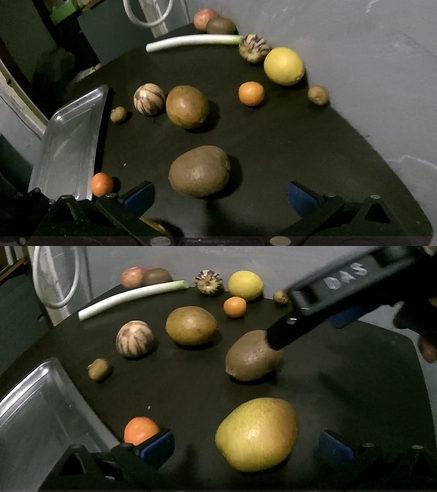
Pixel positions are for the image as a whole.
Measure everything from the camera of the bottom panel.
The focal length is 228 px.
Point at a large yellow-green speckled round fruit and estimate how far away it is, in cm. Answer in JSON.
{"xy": [256, 433], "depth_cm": 15.1}
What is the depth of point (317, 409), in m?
0.228
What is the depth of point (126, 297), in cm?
40.3
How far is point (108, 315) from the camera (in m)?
0.387
